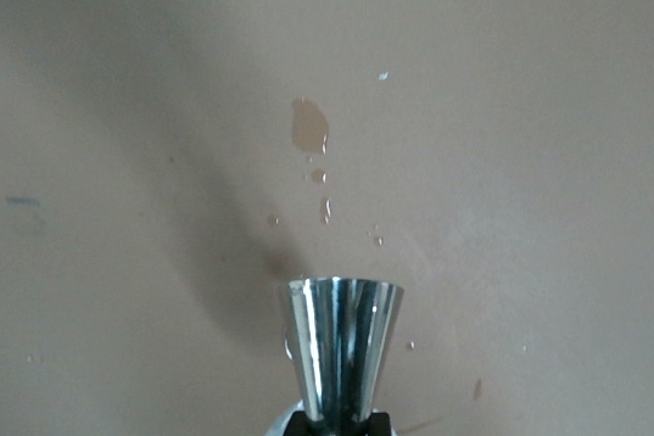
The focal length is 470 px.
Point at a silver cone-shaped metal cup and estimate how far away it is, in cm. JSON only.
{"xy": [339, 318], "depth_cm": 13.9}
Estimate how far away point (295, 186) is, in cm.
31.4
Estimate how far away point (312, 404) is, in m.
0.14
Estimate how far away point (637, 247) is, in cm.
34.7
